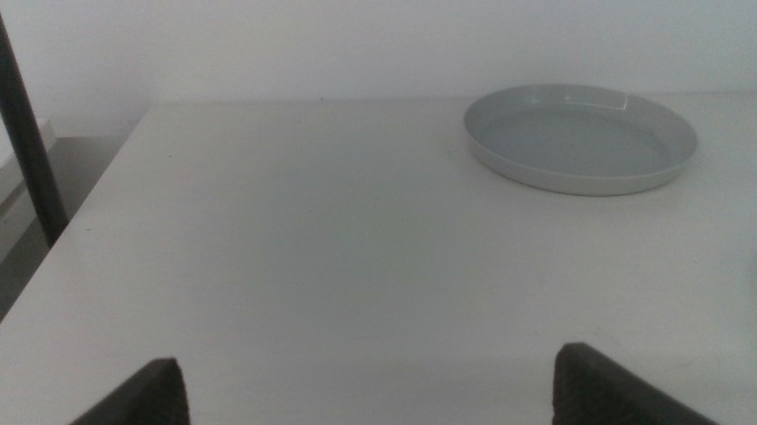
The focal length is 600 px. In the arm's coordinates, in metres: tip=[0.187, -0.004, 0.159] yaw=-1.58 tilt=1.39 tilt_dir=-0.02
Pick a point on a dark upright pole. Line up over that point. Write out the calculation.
Dark upright pole: at (11, 120)
Going straight down, the gripper lands: below the image
Gap right in the image ≈ -0.225 m
Gap up in the image ≈ 0.295 m
Image right, in the arm's axes = (cos(yaw), sin(yaw)) = (cos(-1.58), sin(-1.58)) = (-0.009, -1.000)
Image up, in the arm's axes = (-sin(yaw), cos(yaw)) = (1.000, -0.009)
Move = gap right × image right + gap up × image up = -0.225 × (-0.009, -1.000) + 0.295 × (1.000, -0.009) = (0.297, 0.222) m
Goal = tip + move = (0.187, -0.004) + (0.297, 0.222) = (0.484, 0.218) m
Length of the move = √(0.297² + 0.222²) = 0.371 m
Already lined up (within 0.02 m)? 0.371 ≥ 0.02, so no
